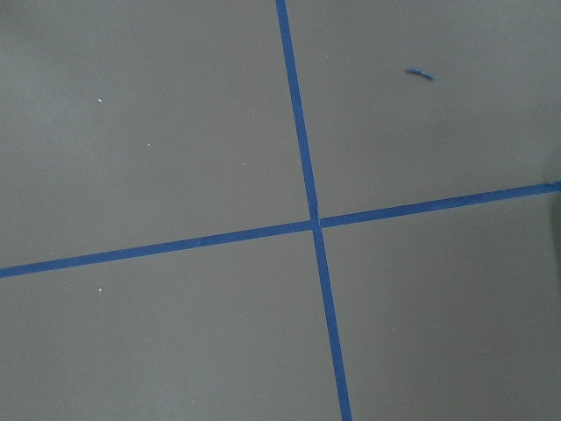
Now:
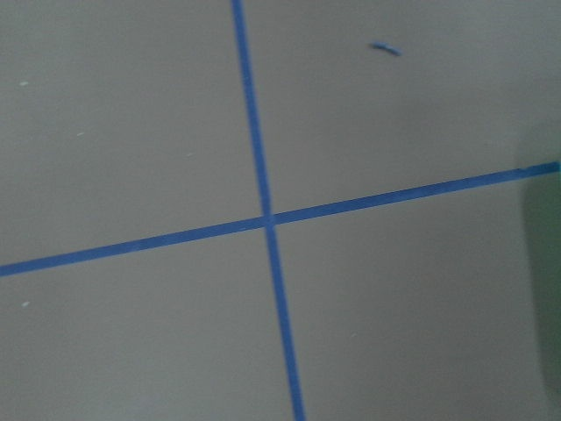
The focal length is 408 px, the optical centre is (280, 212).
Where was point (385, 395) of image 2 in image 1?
[418, 386]
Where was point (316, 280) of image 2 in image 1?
[358, 278]
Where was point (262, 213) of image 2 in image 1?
[310, 217]
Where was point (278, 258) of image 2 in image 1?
[323, 258]
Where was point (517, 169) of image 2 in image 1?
[545, 184]
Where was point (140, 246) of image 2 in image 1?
[202, 243]
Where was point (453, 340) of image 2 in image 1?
[483, 339]
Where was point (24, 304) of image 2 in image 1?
[99, 291]
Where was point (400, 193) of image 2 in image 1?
[436, 202]
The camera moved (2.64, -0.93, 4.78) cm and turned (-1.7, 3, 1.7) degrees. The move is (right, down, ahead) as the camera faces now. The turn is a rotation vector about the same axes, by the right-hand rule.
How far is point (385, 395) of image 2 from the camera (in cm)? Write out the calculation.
Match in image 1: (418, 386)
Lens distortion: small
Without the rotation = (418, 386) rotated by (1.7, -3, -1.7) degrees = (398, 365)
Shift in y = 365 - 395 = -30 px
Pixels from centre = 365 - 212 = 153 px
Depth = (focal length * move down - pixels from centre * move ahead) / shift = (408 * (-0.93) - 153 * 4.78) / (-30) = (-379.44 - 731.34) / (-30) = -1110.78 / (-30) = 37.0 cm
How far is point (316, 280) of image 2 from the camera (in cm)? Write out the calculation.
Match in image 1: (358, 278)
Lens distortion: small
Without the rotation = (358, 278) rotated by (1.7, -3, -1.7) degrees = (337, 263)
Shift in x = 337 - 316 = 21 px
Pixels from centre = 337 - 280 = 57 px
Depth = (focal length * move right - pixels from centre * move ahead) / shift = (408 * 2.64 - 57 * 4.78) / 21 = (1077.12 - 272.46) / 21 = 804.66 / 21 = 38.3 cm
